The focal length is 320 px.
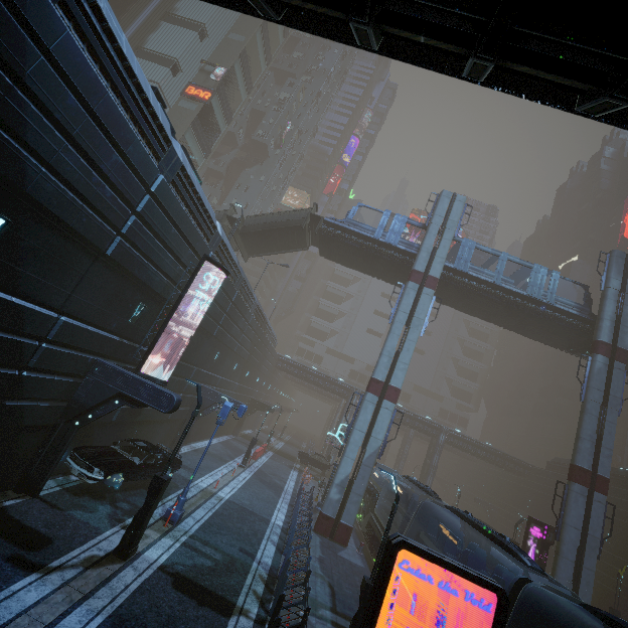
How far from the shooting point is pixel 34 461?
11298 mm

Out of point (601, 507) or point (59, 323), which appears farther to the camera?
point (601, 507)

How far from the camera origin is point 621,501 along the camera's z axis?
31391 mm

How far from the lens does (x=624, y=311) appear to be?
23841 mm

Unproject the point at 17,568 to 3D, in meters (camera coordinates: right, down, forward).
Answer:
(-7.52, 6.44, 8.25)

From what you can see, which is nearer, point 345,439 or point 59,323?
point 59,323

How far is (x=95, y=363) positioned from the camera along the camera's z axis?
12.3 metres

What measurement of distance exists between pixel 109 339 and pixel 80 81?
336 inches

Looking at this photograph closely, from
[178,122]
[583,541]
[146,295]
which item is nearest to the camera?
[146,295]

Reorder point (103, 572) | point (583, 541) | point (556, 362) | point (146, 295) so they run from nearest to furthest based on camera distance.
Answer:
point (103, 572), point (146, 295), point (583, 541), point (556, 362)

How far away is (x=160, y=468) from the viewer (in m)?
14.9

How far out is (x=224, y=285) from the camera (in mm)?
20849

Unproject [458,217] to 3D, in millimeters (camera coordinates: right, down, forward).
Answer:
(11773, -7854, 26182)

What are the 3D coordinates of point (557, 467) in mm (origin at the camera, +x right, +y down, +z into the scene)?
(31290, 19768, 41457)

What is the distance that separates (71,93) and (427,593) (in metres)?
19.4

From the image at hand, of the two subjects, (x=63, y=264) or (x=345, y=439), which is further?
(x=345, y=439)

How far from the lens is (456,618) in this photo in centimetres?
1008

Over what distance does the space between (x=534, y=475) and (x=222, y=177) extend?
66.2 metres

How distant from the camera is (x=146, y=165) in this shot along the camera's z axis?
11.0 meters

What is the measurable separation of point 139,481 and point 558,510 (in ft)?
152

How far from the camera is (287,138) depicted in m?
57.0

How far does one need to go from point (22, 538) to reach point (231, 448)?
956 inches

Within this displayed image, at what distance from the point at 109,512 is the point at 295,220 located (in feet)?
75.7
